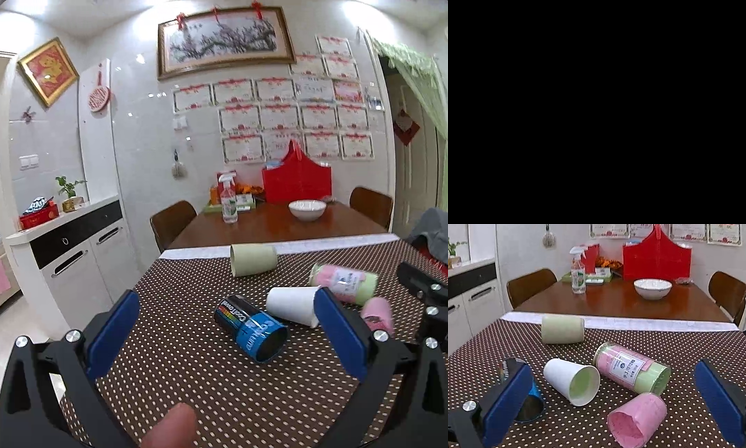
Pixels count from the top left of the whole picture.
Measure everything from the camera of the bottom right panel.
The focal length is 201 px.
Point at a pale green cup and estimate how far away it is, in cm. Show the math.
Pixel: (562, 329)
Endpoints: (541, 329), (585, 329)
Size in pixels = 585 − 541 = 44 px
Real size ≈ 11.1 cm
Depth = focal length × real size / size in pixels = 201 × 11.1 / 44 = 50.7 cm
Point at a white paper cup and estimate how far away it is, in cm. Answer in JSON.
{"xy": [572, 380], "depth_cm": 28.9}
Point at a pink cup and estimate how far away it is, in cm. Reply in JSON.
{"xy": [637, 420], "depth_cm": 22.6}
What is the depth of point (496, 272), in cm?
149.8
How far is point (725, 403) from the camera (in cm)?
7.3
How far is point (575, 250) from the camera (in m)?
0.904
